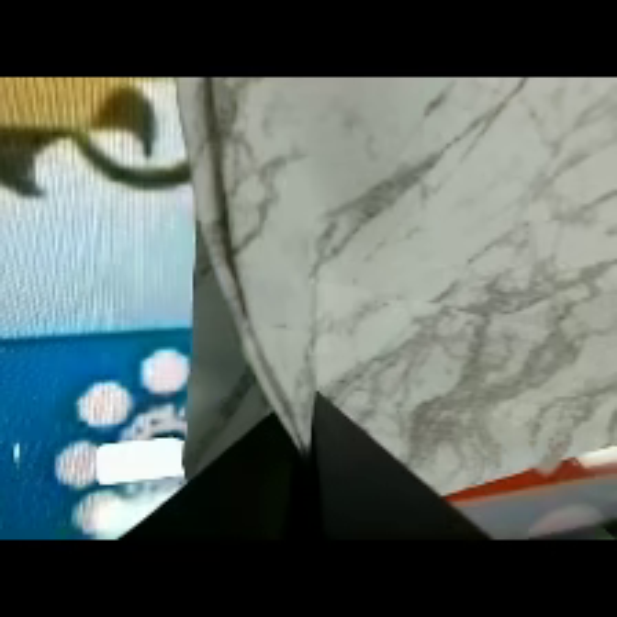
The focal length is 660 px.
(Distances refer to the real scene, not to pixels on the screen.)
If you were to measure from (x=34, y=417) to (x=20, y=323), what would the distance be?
0.085 feet

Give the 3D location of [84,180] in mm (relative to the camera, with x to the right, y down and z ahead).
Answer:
(-51, -35, 164)

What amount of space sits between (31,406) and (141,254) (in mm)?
49

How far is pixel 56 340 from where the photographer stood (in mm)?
172

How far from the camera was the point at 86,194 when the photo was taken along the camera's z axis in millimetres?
165

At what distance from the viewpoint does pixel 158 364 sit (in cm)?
18.4

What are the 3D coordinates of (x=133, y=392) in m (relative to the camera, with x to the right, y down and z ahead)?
(-0.043, 0.020, 0.184)

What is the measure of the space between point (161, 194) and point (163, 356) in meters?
0.045

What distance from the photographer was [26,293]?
0.167 metres

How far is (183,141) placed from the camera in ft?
0.558

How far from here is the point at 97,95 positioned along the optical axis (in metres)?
0.159

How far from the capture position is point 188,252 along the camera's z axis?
0.589ft

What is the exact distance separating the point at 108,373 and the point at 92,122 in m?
0.065

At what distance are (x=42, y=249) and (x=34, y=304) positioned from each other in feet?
0.047

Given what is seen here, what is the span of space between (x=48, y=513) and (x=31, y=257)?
0.072 meters

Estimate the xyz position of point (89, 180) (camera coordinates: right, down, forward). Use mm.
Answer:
(-49, -35, 165)

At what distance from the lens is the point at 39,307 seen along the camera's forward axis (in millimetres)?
169

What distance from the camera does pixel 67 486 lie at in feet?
0.604
